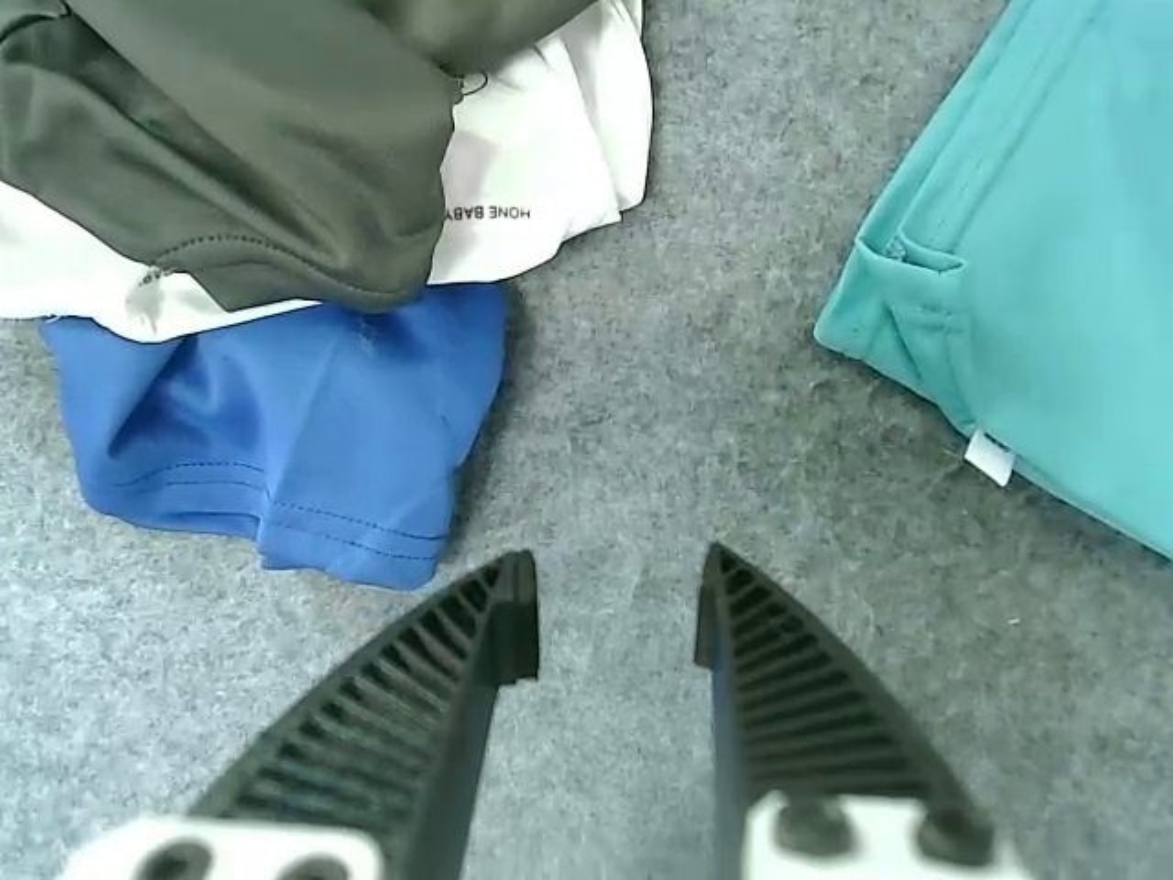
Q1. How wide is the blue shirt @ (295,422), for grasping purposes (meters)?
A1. 0.072 m

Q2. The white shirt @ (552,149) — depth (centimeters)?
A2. 24.9 cm

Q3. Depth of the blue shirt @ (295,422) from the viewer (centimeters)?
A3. 23.4 cm

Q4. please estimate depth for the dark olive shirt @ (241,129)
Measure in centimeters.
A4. 20.0 cm

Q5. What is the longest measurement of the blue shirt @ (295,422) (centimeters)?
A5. 12.1 cm

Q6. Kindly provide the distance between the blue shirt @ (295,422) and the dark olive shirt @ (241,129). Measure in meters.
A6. 0.078 m

